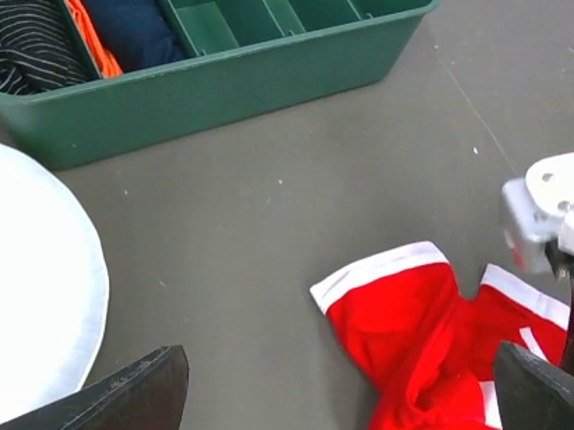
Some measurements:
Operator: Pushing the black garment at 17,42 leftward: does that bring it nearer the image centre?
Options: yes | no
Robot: no
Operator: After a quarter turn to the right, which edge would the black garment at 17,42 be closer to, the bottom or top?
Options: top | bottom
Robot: top
